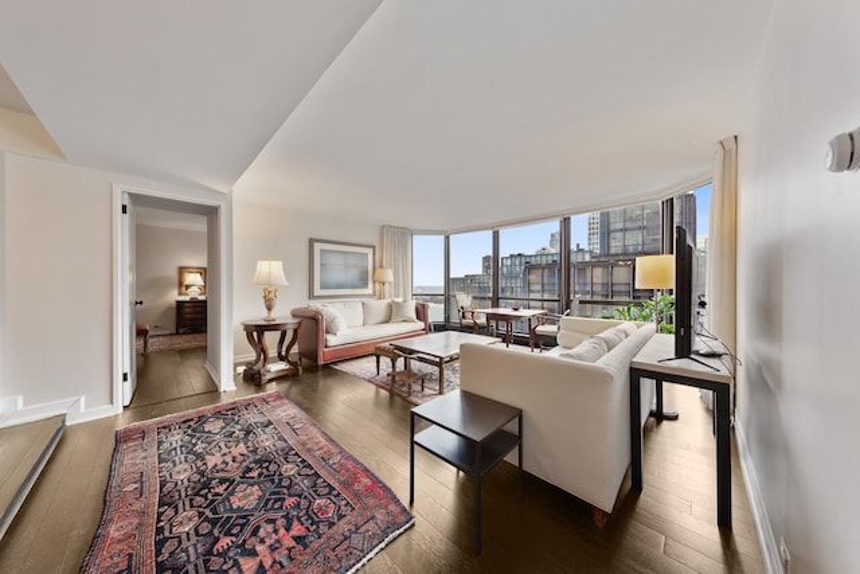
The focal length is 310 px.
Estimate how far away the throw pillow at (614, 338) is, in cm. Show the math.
Endpoints: (606, 347), (627, 330)
True span ≈ 19.4 cm
Apparent span = √((627 - 606)² + (347 - 330)²) = 27 px
Distance from the camera = focal length × true span / apparent span = 310 × 19.4 / 27 = 222.7 cm
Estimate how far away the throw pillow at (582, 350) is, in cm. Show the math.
Endpoints: (563, 358), (599, 337)
True span ≈ 24.5 cm
Apparent span = √((599 - 563)² + (358 - 337)²) = 42 px
Distance from the camera = focal length × true span / apparent span = 310 × 24.5 / 42 = 180.8 cm
